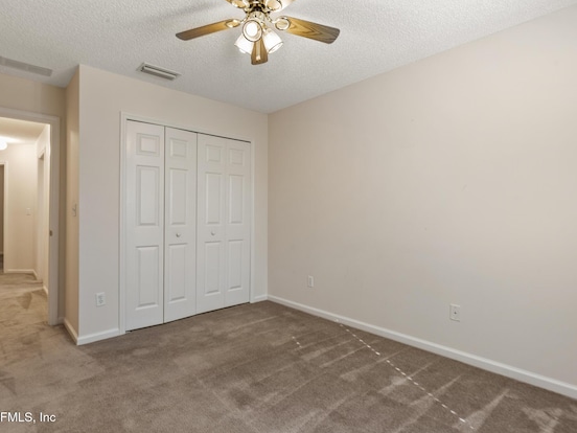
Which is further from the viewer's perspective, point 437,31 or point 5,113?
point 5,113

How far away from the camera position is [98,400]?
1905mm

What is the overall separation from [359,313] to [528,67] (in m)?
2.43

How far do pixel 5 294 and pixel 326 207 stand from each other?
460cm

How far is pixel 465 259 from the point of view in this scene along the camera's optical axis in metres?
2.53

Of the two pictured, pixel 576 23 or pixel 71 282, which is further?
pixel 71 282

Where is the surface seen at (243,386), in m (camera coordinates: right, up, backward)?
(-0.31, -1.14, -2.11)

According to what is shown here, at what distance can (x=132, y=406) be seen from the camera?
6.11ft

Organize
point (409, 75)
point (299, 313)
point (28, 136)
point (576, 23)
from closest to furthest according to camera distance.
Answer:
point (576, 23) → point (409, 75) → point (299, 313) → point (28, 136)

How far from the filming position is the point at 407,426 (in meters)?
1.78

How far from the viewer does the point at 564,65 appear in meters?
2.12

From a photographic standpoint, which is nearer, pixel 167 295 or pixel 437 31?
pixel 437 31

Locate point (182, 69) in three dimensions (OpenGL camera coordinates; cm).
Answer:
(-99, 136, -286)

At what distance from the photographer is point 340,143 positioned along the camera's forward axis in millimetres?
3388

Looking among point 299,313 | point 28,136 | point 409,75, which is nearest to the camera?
point 409,75

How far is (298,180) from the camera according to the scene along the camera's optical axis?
3840 mm

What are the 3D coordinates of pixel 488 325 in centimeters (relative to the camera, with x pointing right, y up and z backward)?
(149, -82, -242)

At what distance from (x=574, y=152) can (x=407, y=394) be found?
6.20ft

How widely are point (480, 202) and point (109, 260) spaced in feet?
10.5

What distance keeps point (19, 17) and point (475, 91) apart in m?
3.30

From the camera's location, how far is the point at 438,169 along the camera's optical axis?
2672mm

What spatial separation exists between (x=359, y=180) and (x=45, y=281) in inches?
184

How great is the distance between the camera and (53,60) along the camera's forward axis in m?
2.59
